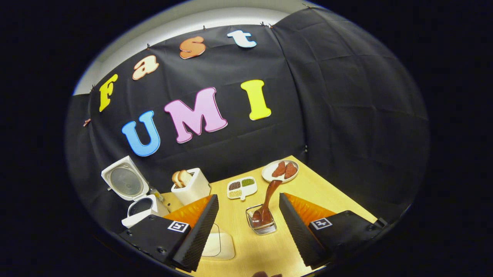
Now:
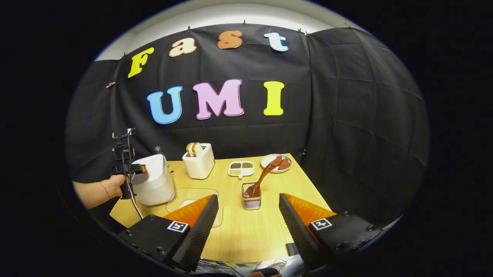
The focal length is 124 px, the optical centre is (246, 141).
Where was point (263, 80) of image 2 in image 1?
[239, 82]
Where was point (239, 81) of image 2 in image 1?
[213, 90]
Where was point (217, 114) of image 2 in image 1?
[198, 132]
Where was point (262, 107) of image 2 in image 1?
[246, 112]
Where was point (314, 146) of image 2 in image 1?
[315, 140]
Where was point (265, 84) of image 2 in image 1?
[242, 85]
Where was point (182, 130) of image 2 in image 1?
[166, 159]
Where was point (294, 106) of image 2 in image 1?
[281, 102]
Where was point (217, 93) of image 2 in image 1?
[192, 108]
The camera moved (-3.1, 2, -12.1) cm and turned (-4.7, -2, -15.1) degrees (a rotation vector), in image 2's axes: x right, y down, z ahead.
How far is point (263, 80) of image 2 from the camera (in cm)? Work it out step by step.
Match in image 1: (239, 82)
Lens distortion: too large to triangulate
Depth by eye ≈ 82.0 cm
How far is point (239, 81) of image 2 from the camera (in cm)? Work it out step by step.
Match in image 1: (213, 90)
Lens distortion: too large to triangulate
Depth by eye ≈ 79.7 cm
